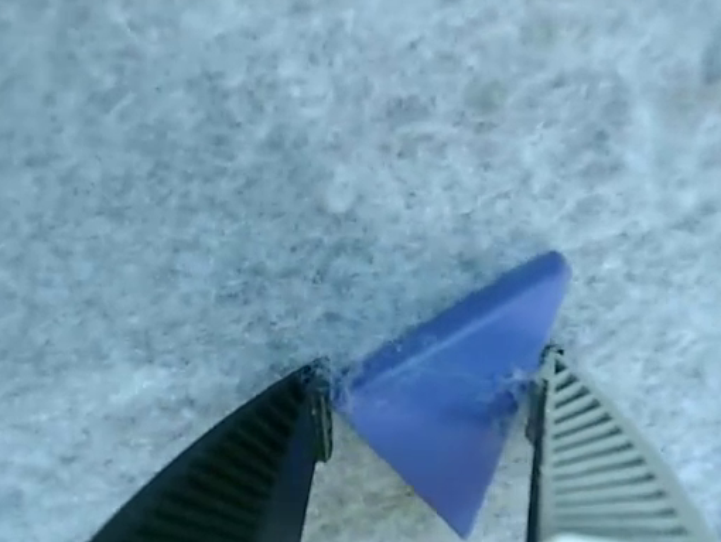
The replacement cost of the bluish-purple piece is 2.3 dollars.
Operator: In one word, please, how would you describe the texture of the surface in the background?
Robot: Fuzzy
Operator: the depth at the dark blue triangle located at <454, 381>? Tell me briefly.
Robot: 11.0 cm or so.
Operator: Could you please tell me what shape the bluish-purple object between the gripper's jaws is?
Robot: Roughly a triangle
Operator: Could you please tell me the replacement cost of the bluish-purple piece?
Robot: Its replacement cost is 2.3 dollars.
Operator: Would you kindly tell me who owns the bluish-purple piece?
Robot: I'm sorry, but I can't tell from the photo who owns it.
